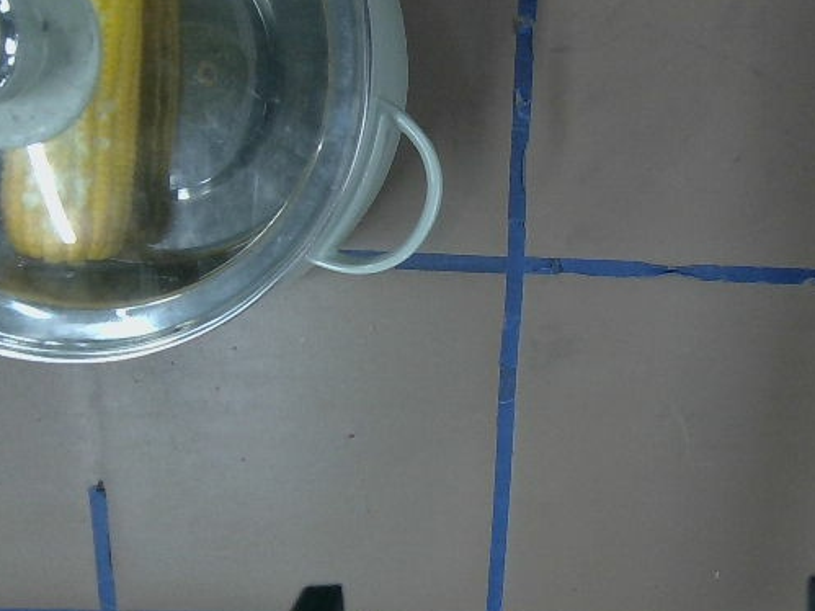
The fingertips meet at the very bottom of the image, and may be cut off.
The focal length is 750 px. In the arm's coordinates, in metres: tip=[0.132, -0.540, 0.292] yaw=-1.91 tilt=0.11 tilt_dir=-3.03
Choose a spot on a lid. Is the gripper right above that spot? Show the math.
Lid: at (178, 72)
Where the gripper would land: (511, 324)
Error right in the picture: about -0.159 m
Error up in the picture: about 0.139 m
Picture right, in the arm's axes = (cos(yaw), sin(yaw)) = (cos(-1.91), sin(-1.91)) = (-0.333, -0.943)
Picture up, in the arm's axes = (-sin(yaw), cos(yaw)) = (0.943, -0.333)
Move = error right * picture right + error up * picture up = -0.159 * (-0.333, -0.943) + 0.139 * (0.943, -0.333) = (0.184, 0.104) m
New position = tip + move = (0.132, -0.540) + (0.184, 0.104) = (0.316, -0.436) m
Length of the move = sqrt(0.184^2 + 0.104^2) = 0.211 m
Lined up (within 0.02 m)? 0.211 >= 0.02, so no
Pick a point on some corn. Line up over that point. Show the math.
Corn: at (66, 183)
Where the gripper would land: (511, 324)
Error right in the picture: about -0.196 m
Error up in the picture: about 0.088 m
Picture right, in the arm's axes = (cos(yaw), sin(yaw)) = (cos(-1.91), sin(-1.91)) = (-0.333, -0.943)
Picture up, in the arm's axes = (-sin(yaw), cos(yaw)) = (0.943, -0.333)
Move = error right * picture right + error up * picture up = -0.196 * (-0.333, -0.943) + 0.088 * (0.943, -0.333) = (0.148, 0.156) m
New position = tip + move = (0.132, -0.540) + (0.148, 0.156) = (0.280, -0.384) m
Length of the move = sqrt(0.148^2 + 0.156^2) = 0.215 m
Lined up already (within 0.02 m)? 0.215 >= 0.02, so no
